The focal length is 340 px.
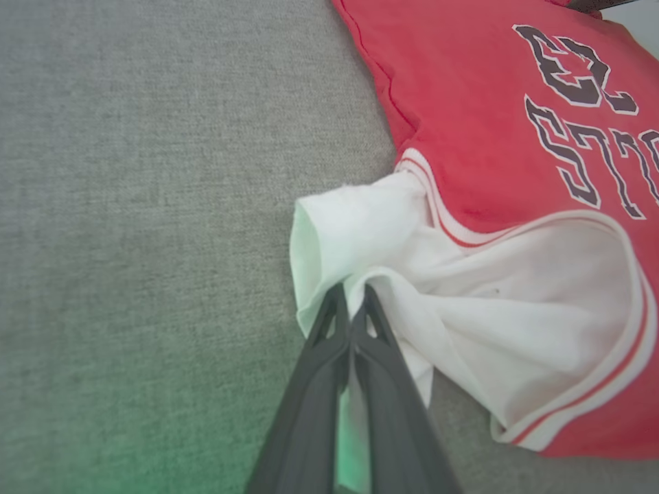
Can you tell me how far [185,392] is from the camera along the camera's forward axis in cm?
9.1

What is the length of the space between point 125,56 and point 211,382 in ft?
0.408

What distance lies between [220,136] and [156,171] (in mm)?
25

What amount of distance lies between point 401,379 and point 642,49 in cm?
38.1

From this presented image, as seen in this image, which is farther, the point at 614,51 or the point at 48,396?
the point at 614,51

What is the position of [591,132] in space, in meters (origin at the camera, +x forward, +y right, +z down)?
(0.183, 0.154, -0.068)

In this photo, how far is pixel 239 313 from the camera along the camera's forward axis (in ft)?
0.328

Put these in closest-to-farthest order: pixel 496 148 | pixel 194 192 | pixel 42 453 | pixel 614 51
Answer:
pixel 42 453 < pixel 194 192 < pixel 496 148 < pixel 614 51

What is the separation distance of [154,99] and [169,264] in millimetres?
65

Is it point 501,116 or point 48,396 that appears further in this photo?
point 501,116

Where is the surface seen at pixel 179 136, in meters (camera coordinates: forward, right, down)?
(0.119, -0.052, -0.038)

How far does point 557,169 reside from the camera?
0.156 metres

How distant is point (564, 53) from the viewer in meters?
0.211

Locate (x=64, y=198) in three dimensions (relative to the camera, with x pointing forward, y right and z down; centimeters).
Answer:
(10.3, -7.8, -1.4)

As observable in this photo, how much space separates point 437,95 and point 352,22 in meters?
0.058

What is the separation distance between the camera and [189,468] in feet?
0.280

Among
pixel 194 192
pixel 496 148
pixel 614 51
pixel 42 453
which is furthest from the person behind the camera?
pixel 614 51

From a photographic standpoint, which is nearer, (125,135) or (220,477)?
(220,477)

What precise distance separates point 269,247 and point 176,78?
0.078 metres

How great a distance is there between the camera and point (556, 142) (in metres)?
0.169

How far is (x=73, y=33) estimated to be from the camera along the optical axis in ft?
0.429

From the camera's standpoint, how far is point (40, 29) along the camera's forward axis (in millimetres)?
129

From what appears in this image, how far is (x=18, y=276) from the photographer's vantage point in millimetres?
93
